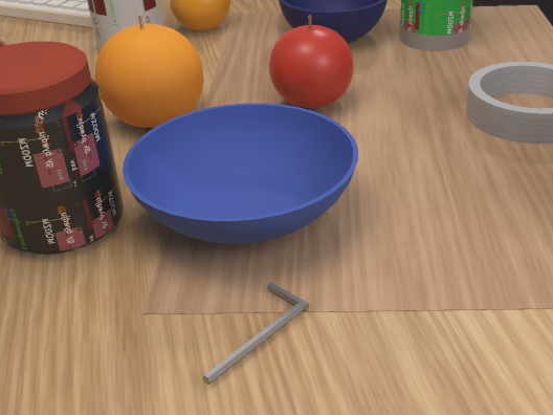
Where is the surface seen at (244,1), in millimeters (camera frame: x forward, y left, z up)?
(813, 35, 227)

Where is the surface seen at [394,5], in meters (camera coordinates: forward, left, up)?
(0.779, -0.126, 0.215)

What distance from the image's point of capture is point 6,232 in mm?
432

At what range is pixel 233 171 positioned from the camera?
0.497 m

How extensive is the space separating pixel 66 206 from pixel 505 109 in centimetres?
30.4

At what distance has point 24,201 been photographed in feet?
1.354

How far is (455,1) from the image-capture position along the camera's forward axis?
644mm

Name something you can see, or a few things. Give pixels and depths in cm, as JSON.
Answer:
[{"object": "hex key", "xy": [262, 334], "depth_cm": 36.5}, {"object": "bowl", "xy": [241, 171], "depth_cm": 49.7}, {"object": "jar", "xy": [40, 145], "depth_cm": 39.5}]

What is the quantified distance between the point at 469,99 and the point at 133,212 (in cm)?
26.2

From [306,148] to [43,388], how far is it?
0.228 m

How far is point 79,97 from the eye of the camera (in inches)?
15.95

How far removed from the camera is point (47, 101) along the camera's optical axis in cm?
38.9

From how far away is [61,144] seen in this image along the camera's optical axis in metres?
0.400

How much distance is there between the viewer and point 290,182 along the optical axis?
0.483 metres
